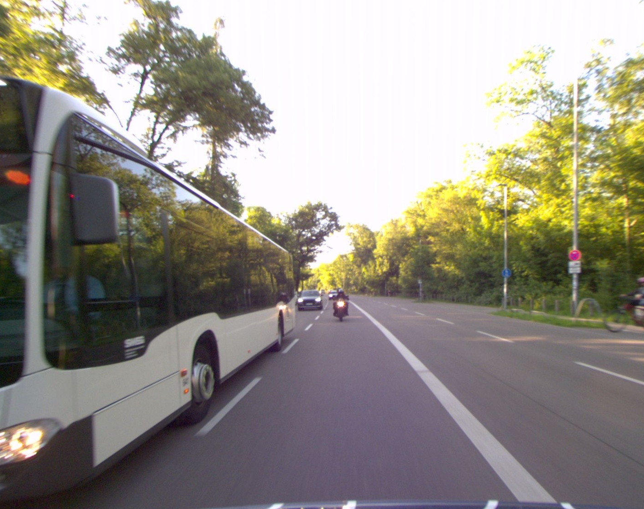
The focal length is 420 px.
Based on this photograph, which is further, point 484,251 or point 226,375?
point 484,251

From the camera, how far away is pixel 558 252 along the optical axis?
28.8 metres

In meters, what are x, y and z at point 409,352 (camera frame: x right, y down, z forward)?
(2.19, 2.43, 9.99)

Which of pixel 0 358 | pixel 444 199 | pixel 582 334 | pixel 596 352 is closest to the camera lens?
pixel 0 358

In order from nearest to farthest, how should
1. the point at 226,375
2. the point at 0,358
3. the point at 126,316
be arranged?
the point at 0,358 → the point at 126,316 → the point at 226,375

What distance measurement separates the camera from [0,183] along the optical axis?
2.80 metres

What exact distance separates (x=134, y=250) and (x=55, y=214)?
99 centimetres

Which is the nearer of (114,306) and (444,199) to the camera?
(114,306)

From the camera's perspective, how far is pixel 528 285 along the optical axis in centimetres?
2963

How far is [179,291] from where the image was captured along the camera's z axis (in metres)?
5.22

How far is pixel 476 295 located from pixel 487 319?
19.0m

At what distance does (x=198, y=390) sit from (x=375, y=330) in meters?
11.1

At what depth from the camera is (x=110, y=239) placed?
3.07m

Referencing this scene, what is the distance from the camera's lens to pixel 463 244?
4375cm

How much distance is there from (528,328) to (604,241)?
714 inches

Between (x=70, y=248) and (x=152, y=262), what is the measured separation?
112 cm

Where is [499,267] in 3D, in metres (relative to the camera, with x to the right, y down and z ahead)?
(14.17, 1.07, 32.08)

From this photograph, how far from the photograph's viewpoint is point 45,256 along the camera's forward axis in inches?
111

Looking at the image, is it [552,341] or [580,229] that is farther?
[580,229]

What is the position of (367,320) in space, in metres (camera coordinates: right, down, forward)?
(2.34, 3.30, 20.38)

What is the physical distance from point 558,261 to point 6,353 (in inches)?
1269

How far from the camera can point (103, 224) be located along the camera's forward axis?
296cm

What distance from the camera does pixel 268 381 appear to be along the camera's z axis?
25.4ft
